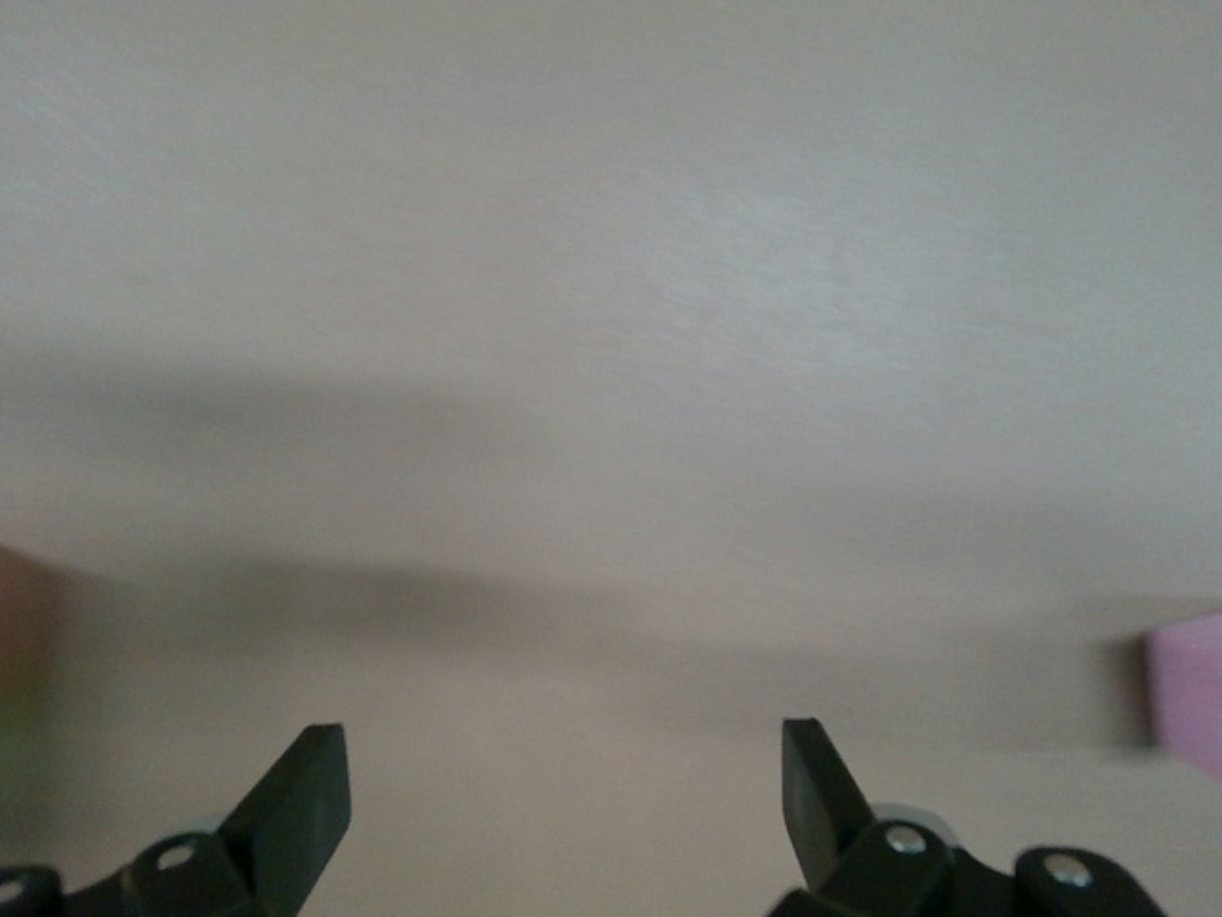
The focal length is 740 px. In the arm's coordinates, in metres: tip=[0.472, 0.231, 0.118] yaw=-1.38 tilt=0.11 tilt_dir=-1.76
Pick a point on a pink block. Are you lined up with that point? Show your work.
Pink block: pixel (1186, 650)
Going straight down, the gripper lands at: (551, 568)
Error right in the picture ~ 0.275 m
Error up in the picture ~ -0.050 m
Picture right, in the arm's axes = (cos(yaw), sin(yaw)) = (cos(-1.38), sin(-1.38)) = (0.190, -0.982)
Picture up, in the arm's axes = (-sin(yaw), cos(yaw)) = (0.982, 0.190)
Move = error right * picture right + error up * picture up = 0.275 * (0.190, -0.982) + (-0.050) * (0.982, 0.190) = (0.003, -0.280) m
New position = tip + move = (0.472, 0.231) + (0.003, -0.280) = (0.475, -0.049) m
Distance to move = sqrt(0.003**2 + (-0.280)**2) = 0.280 m
Lined up (within 0.02 m)? 0.280 >= 0.02, so no
